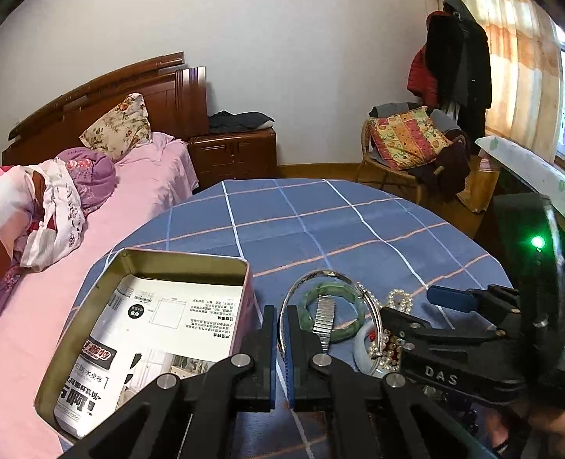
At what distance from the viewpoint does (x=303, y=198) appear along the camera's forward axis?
38.3cm

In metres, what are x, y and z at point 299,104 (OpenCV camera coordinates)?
(0.131, -0.962, 1.660)

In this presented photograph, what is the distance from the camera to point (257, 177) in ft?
4.926

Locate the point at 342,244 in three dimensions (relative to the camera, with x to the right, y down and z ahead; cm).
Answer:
(7.6, 1.8, 29.6)

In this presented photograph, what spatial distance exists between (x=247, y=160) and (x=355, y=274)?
4.269ft

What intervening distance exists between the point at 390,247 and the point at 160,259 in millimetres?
273

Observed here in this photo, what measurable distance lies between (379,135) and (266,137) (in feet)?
2.167

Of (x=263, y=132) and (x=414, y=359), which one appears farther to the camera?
(x=263, y=132)

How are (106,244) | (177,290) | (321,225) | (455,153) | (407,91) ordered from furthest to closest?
(407,91), (455,153), (106,244), (321,225), (177,290)

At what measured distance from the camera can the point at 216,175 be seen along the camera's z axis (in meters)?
1.432

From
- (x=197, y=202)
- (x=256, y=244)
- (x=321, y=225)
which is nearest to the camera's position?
(x=256, y=244)

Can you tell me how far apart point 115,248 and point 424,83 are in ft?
6.539

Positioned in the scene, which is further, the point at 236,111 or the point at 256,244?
the point at 236,111

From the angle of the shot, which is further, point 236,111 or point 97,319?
point 236,111

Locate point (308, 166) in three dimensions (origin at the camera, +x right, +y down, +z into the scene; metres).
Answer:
(0.225, -0.537, 1.992)

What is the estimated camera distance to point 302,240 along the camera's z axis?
0.987ft

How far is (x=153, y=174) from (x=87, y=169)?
12.19 inches

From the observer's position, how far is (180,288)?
0.230 m

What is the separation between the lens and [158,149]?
1.160 metres

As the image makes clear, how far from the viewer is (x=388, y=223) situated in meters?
0.334

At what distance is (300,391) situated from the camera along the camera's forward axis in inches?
2.48

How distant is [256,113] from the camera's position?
154.2 cm

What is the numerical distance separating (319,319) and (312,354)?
0.378ft
